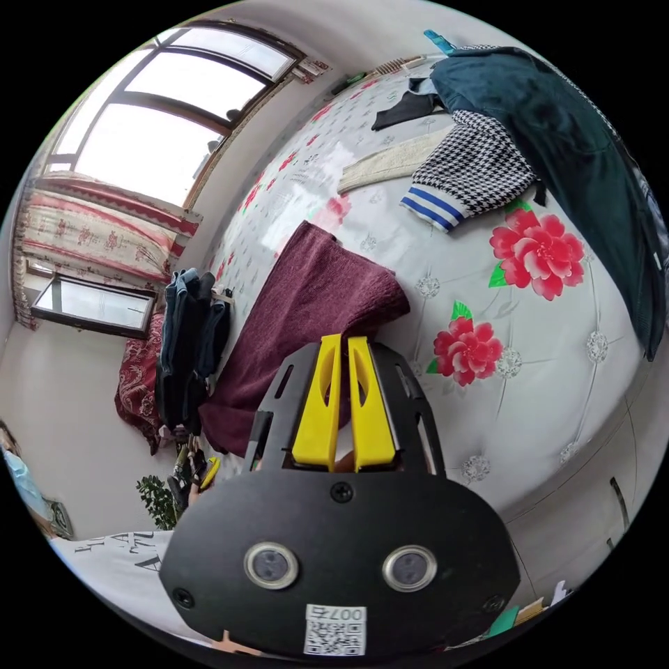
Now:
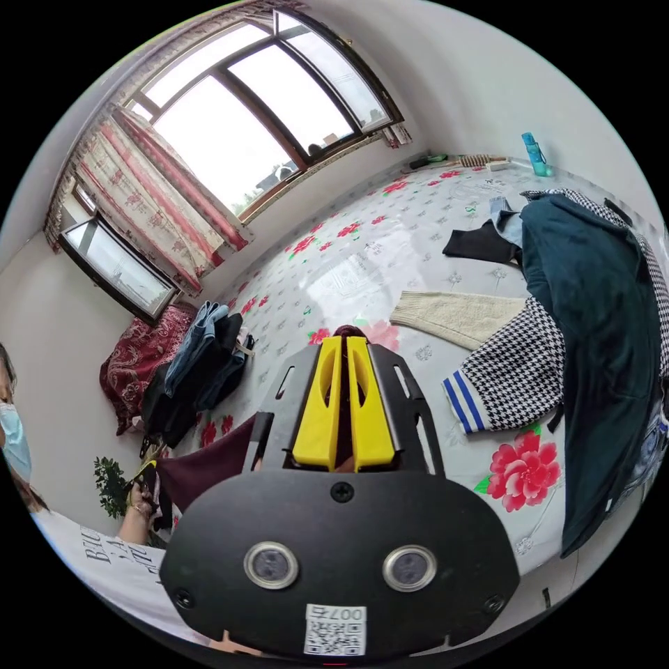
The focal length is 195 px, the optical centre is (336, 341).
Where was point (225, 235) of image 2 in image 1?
[175, 227]
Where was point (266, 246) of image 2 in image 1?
[219, 217]
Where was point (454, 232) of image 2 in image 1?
[378, 113]
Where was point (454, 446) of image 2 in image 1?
[438, 248]
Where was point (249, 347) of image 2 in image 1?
[227, 296]
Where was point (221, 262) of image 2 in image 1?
[182, 250]
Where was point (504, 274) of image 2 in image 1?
[433, 120]
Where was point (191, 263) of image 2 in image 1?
[157, 264]
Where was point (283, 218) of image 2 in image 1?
[226, 184]
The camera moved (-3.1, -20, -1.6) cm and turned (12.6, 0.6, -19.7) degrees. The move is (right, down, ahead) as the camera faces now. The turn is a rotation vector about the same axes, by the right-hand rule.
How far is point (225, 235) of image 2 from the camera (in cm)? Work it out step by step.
Match in image 1: (175, 227)
Lens distortion: too large to triangulate
Estimated depth ≈ 130.7 cm
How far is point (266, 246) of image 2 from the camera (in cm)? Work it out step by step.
Match in image 1: (219, 217)
Lens distortion: too large to triangulate
Estimated depth ≈ 154.8 cm
